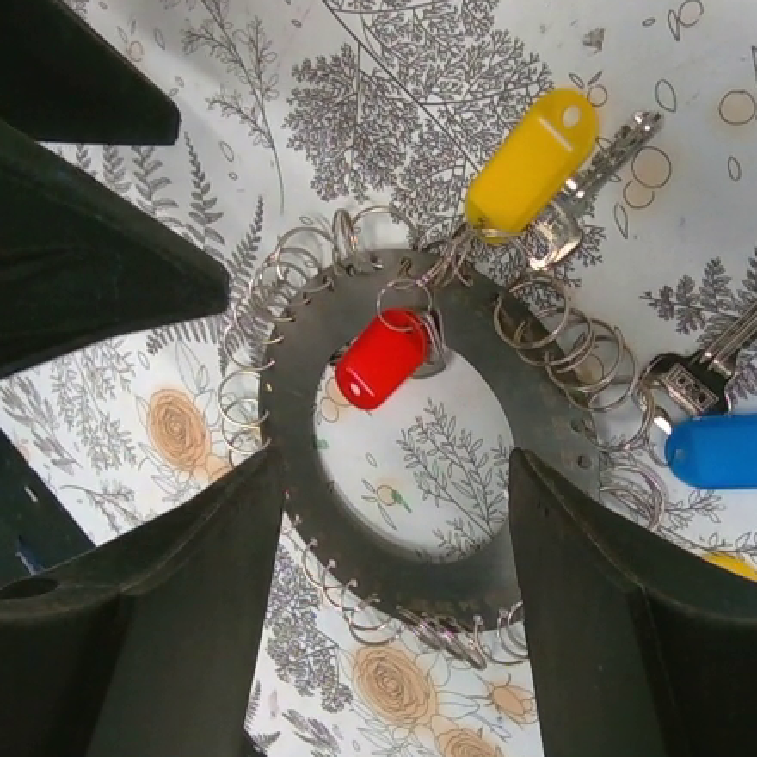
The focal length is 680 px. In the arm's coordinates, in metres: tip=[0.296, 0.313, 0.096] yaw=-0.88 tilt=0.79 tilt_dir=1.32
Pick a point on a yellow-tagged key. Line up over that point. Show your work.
Yellow-tagged key: at (549, 145)
Spot straight below the gripper: (519, 384)
Error right in the picture ≈ 0.007 m
Error up in the picture ≈ 0.071 m
Picture right, in the arm's axes = (cos(yaw), sin(yaw)) = (cos(-0.88), sin(-0.88)) = (0.637, -0.771)
Picture up, in the arm's axes = (-sin(yaw), cos(yaw)) = (0.771, 0.637)
Move = error right × picture right + error up × picture up = 0.007 × (0.637, -0.771) + 0.071 × (0.771, 0.637) = (0.059, 0.040) m
Target = tip + move = (0.296, 0.313) + (0.059, 0.040) = (0.355, 0.353) m
Length of the move = √(0.059² + 0.040²) = 0.071 m
Lined up before moving (within 0.02 m)? 0.071 ≥ 0.02, so no
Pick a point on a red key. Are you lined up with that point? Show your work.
Red key: at (386, 353)
Spot straight below the gripper: (519, 384)
Error right in the picture ≈ -0.046 m
Error up in the picture ≈ 0.006 m
Picture right, in the arm's axes = (cos(yaw), sin(yaw)) = (cos(-0.88), sin(-0.88)) = (0.637, -0.771)
Picture up, in the arm's axes = (-sin(yaw), cos(yaw)) = (0.771, 0.637)
Move = error right × picture right + error up × picture up = -0.046 × (0.637, -0.771) + 0.006 × (0.771, 0.637) = (-0.025, 0.039) m
Target = tip + move = (0.296, 0.313) + (-0.025, 0.039) = (0.271, 0.352) m
Length of the move = √((-0.025)² + 0.039²) = 0.046 m
Lined up (within 0.02 m)? 0.046 ≥ 0.02, so no
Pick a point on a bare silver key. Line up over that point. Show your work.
Bare silver key: at (695, 379)
Spot straight below the gripper: (519, 384)
Error right in the picture ≈ 0.050 m
Error up in the picture ≈ 0.008 m
Picture right, in the arm's axes = (cos(yaw), sin(yaw)) = (cos(-0.88), sin(-0.88)) = (0.637, -0.771)
Picture up, in the arm's axes = (-sin(yaw), cos(yaw)) = (0.771, 0.637)
Move = error right × picture right + error up × picture up = 0.050 × (0.637, -0.771) + 0.008 × (0.771, 0.637) = (0.038, -0.033) m
Target = tip + move = (0.296, 0.313) + (0.038, -0.033) = (0.334, 0.280) m
Length of the move = √(0.038² + (-0.033)²) = 0.050 m
Lined up before moving (within 0.02 m)? 0.050 ≥ 0.02, so no
